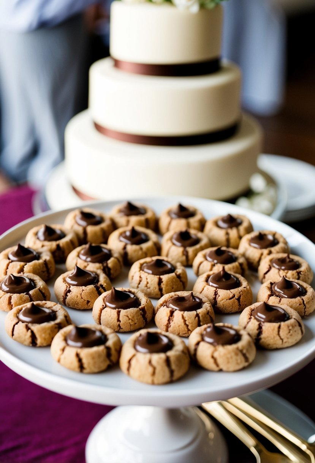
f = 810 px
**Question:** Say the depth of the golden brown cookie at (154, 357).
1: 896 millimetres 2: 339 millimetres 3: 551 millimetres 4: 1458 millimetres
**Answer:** 3

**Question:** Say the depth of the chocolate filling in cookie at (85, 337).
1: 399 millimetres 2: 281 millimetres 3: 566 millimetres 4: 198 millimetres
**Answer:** 3

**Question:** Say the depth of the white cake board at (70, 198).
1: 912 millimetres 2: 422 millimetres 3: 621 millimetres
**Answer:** 1

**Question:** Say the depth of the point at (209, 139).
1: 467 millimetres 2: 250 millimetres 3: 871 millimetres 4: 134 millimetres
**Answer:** 3

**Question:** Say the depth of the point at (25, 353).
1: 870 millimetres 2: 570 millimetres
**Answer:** 2

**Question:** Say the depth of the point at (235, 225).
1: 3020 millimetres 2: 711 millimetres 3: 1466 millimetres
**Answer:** 2

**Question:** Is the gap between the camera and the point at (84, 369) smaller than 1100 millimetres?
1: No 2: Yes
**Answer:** 2

